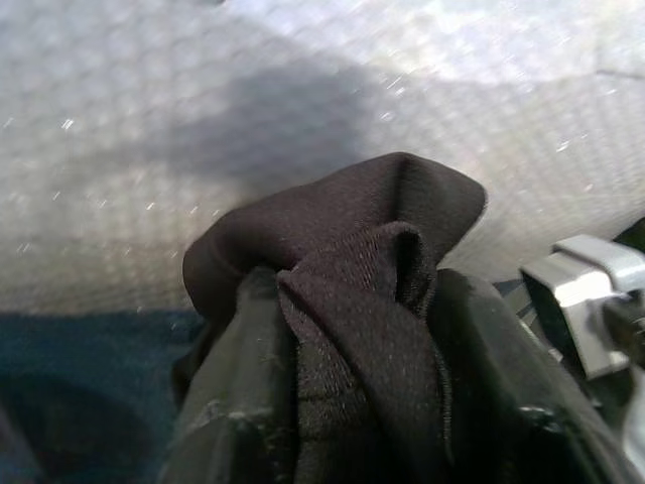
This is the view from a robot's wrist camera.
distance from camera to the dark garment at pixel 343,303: 6.7 centimeters
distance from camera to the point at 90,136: 12.6 centimeters
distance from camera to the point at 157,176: 14.3 centimeters
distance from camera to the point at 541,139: 17.5 centimeters
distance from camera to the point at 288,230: 9.0 centimeters
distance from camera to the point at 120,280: 18.4 centimeters
